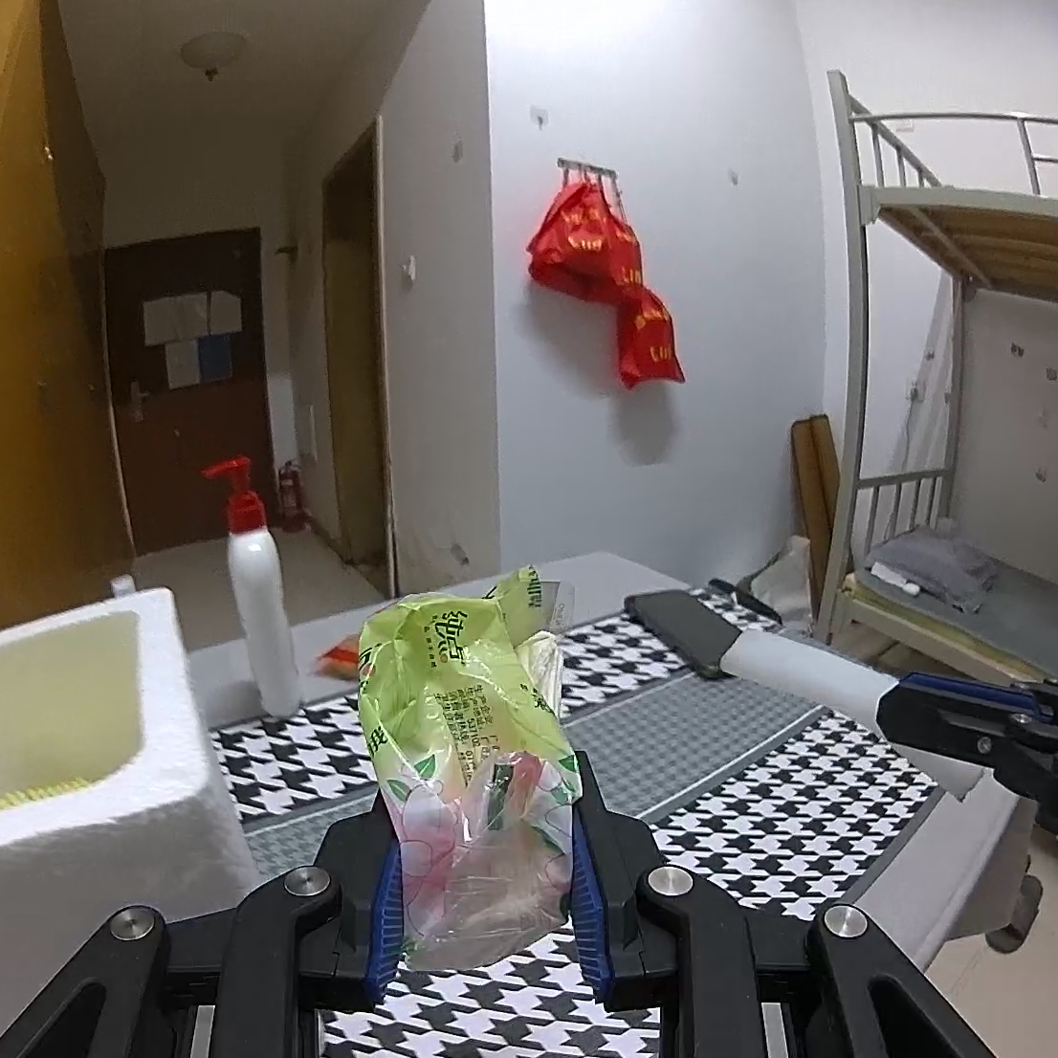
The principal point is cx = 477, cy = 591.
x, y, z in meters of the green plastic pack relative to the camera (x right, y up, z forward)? (-0.001, -0.027, 0.098)
